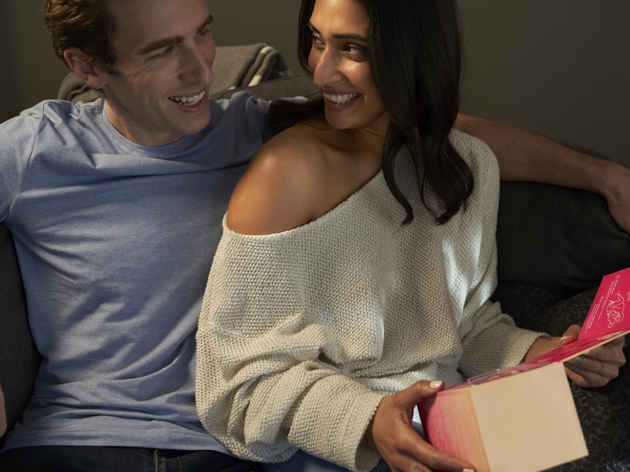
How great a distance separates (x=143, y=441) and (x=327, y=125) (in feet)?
2.01

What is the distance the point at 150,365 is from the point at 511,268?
71 cm

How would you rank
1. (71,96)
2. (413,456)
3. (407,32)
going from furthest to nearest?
(71,96), (407,32), (413,456)

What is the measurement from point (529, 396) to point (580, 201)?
2.30 feet

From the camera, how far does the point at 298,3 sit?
2510 mm

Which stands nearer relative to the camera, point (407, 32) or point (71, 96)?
point (407, 32)

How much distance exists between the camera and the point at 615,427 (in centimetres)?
132

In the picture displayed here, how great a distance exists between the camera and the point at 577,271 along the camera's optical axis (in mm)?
1517

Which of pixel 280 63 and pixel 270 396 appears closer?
pixel 270 396

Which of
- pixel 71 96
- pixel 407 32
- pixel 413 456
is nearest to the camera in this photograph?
pixel 413 456

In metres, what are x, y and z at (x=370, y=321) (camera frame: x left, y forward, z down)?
(-0.09, 1.34, 0.14)

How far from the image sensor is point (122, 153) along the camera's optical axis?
139cm

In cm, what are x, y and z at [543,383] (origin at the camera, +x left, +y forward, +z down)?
(-26, 91, 17)

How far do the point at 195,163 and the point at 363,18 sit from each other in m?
0.39

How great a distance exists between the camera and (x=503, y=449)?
0.93 meters

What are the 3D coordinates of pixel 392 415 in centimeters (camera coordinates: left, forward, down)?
(-10, 107, 24)

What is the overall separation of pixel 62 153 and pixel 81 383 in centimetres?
39

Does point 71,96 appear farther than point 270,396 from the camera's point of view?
Yes

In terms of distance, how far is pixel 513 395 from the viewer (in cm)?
92

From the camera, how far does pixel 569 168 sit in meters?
1.52

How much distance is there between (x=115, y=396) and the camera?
1.35 meters

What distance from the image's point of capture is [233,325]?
1.24 m

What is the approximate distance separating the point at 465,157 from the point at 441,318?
11.9 inches
